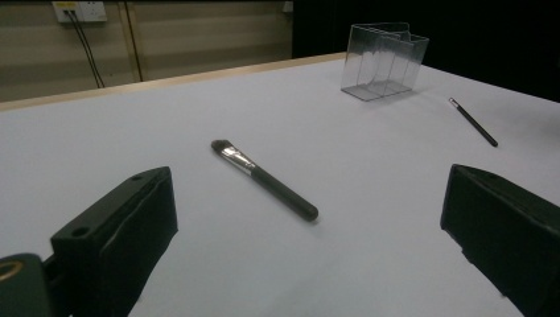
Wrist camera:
- closer to camera (point (108, 66) vs the silver ferrule at (235, 156)): silver ferrule at (235, 156)
- camera range to point (495, 112) (m): 0.442
- point (452, 151) camera depth (m): 0.337
- point (52, 219) distance to camera (m): 0.213
- point (403, 295) camera distance (m): 0.184
- point (452, 151) distance from the silver ferrule at (235, 156) (m): 0.253
- point (118, 134) distance from lens (m): 0.316
- depth of point (366, 68) (m): 0.425
